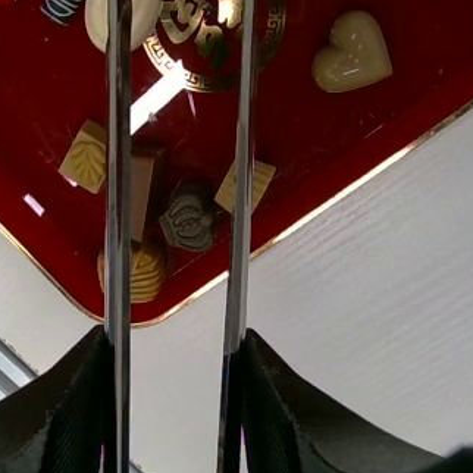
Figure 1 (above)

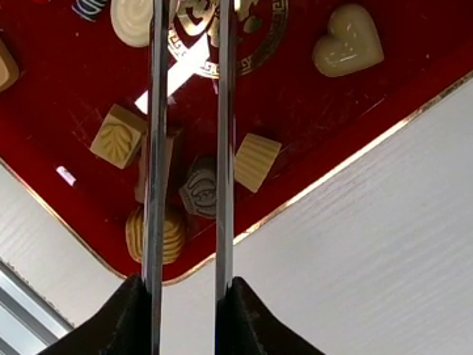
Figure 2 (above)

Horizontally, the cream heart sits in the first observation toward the right.
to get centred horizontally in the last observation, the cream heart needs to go left.
